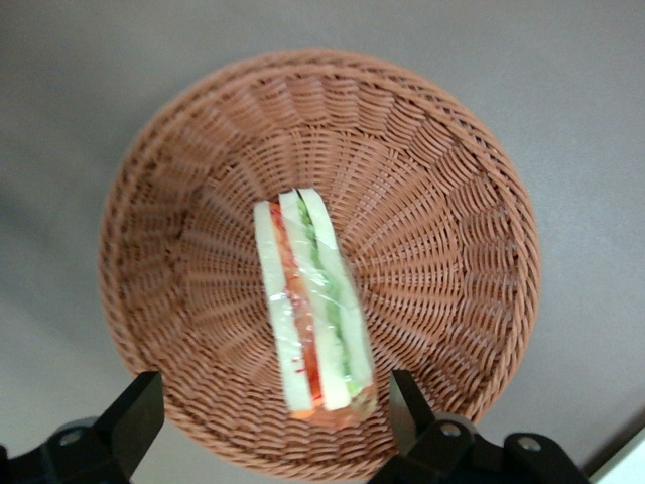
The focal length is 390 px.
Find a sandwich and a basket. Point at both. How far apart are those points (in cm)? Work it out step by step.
Sandwich: at (310, 304), depth ≈ 21.6 cm
Basket: at (433, 202), depth ≈ 28.0 cm
Gap across the image ≈ 10.7 cm
Depth gap = 28.0 − 21.6 = 6.4 cm
Distance = √(gap across the image² + depth gap²) = √(10.7² + 6.4²) = 12.5 cm
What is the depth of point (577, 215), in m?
0.28
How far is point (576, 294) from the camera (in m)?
0.29
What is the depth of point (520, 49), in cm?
26.4
